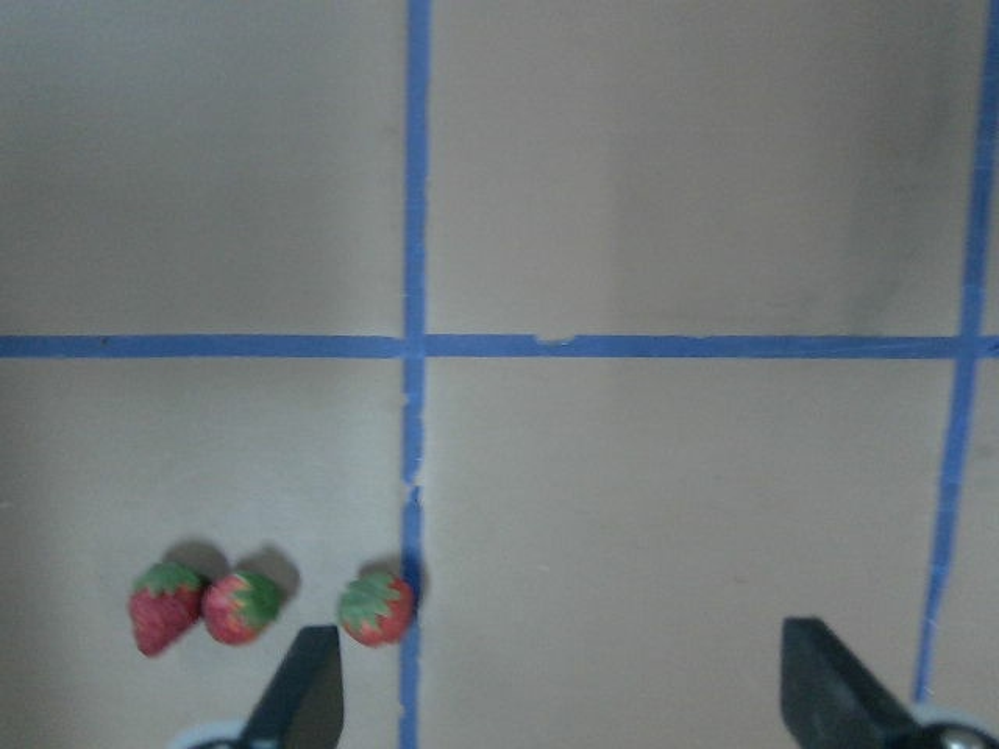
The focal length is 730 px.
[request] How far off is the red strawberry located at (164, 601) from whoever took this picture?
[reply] Roughly 307 mm.
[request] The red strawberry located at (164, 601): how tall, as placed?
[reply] I'd say 30 mm.
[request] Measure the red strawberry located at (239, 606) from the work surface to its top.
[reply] I'd say 27 mm.
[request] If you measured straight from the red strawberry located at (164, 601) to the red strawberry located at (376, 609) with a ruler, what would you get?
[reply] I get 90 mm.
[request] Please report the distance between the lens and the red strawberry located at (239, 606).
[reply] Roughly 310 mm from the viewpoint.
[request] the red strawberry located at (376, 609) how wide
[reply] I'd estimate 31 mm.
